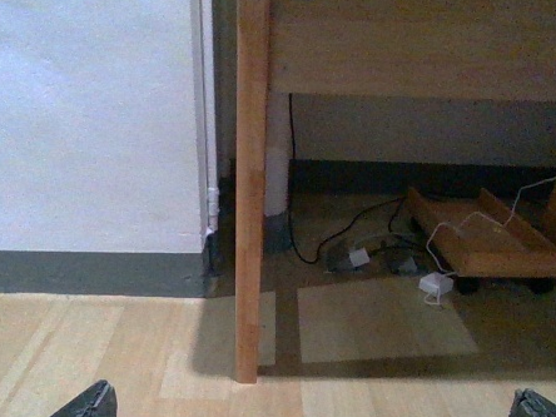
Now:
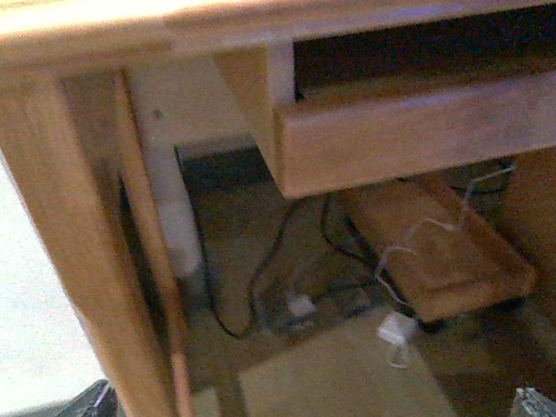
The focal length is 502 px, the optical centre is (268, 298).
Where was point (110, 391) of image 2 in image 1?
on the gripper
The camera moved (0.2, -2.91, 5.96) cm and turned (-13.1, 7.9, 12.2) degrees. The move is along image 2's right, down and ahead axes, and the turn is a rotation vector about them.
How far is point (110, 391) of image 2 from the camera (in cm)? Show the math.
In image 1: it moves with the camera, so can't triangulate
Depth by eye ≈ 9.9 cm
